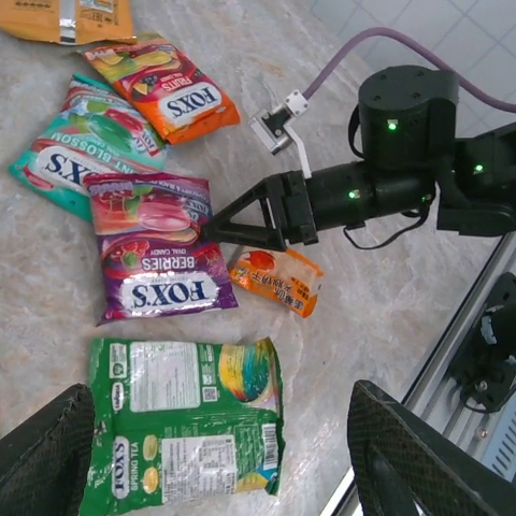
**Suppose the picture were reflected as in a mirror. Where would the orange-yellow packet at pixel (x=287, y=278) sit relative to the gripper, left or right?**
left

**After a horizontal flip of this photo, the gripper would be on which side of the teal packet at pixel (x=99, y=134): right or left?**
left

**In this photo, which edge of the teal packet at pixel (x=99, y=134) faces toward the orange-yellow packet at pixel (x=287, y=278): left or right?**
right

